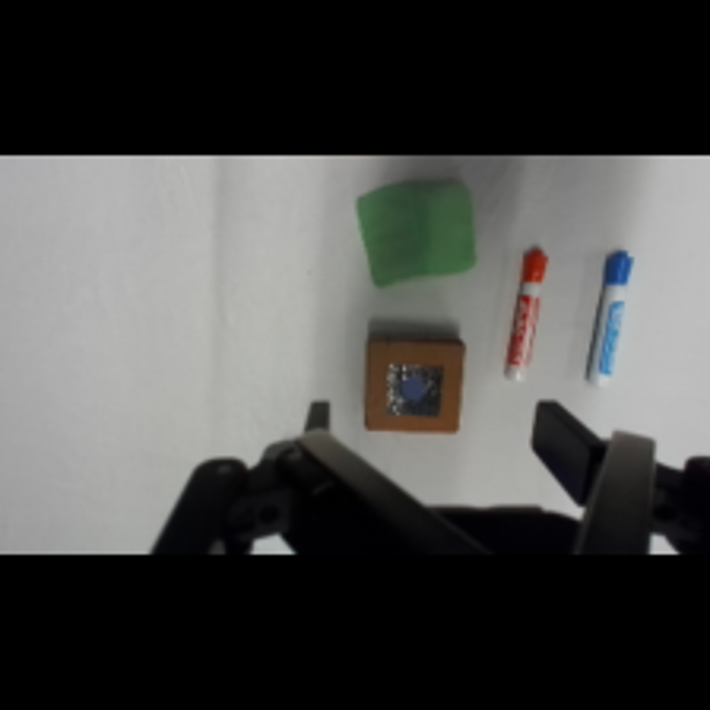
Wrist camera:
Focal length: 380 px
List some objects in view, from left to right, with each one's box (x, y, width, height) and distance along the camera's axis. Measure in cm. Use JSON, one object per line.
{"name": "green cloth", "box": [358, 181, 117, 104], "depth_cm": 33.1}
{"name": "brown square box", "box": [365, 339, 101, 95], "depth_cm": 36.0}
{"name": "red marker", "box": [507, 250, 41, 130], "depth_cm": 36.2}
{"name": "blue marker", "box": [586, 250, 48, 137], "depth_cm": 37.6}

